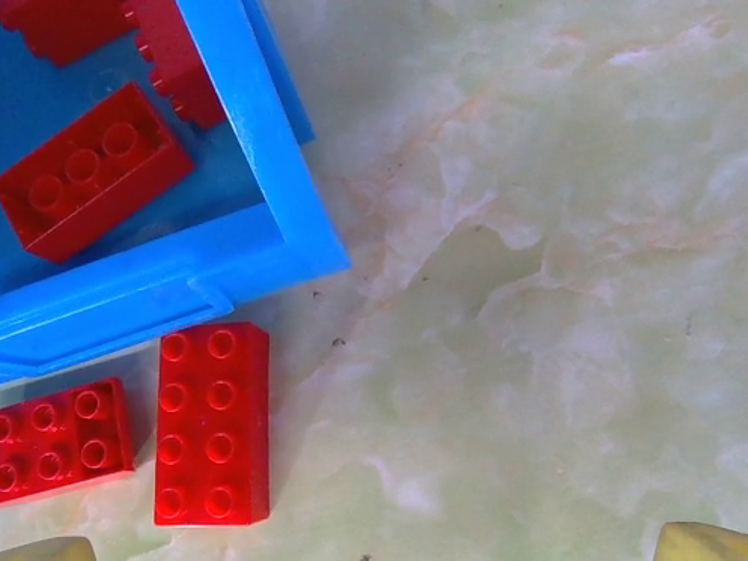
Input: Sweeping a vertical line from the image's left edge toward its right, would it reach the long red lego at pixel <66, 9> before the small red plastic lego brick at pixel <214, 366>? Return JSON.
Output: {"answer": "yes"}
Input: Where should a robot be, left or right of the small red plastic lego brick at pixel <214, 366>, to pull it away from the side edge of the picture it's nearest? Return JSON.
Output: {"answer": "right"}
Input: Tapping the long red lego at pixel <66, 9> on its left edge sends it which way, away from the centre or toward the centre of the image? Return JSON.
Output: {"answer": "toward the centre"}
